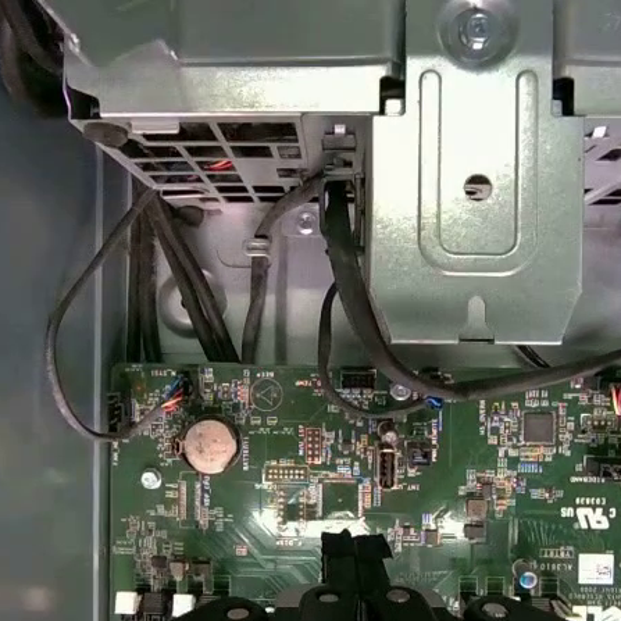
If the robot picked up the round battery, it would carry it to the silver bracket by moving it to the right in the frame.
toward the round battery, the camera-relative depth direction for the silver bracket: farther
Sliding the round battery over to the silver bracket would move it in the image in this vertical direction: up.
